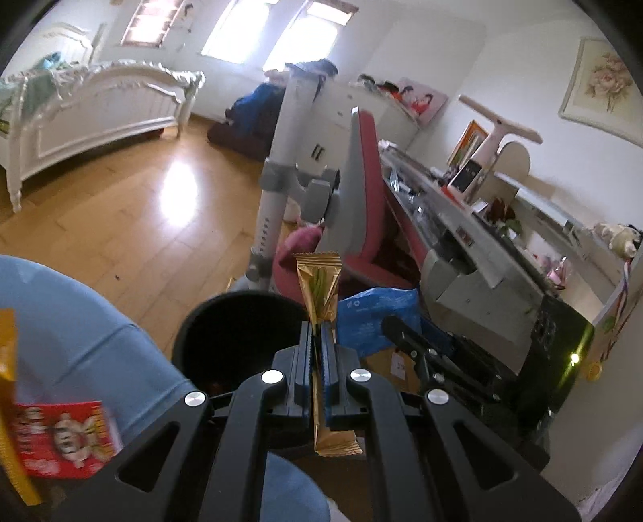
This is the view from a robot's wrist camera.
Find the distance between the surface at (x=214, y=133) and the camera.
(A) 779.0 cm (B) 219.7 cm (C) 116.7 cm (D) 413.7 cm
B

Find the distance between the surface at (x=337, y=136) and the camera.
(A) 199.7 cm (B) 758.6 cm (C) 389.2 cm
A

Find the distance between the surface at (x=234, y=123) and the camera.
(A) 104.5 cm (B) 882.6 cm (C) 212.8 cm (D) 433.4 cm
C

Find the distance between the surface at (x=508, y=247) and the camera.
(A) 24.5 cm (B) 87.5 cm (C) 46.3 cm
A

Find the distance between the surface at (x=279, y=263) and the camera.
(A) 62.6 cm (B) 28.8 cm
A

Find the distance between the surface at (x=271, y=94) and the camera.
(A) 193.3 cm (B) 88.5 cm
A

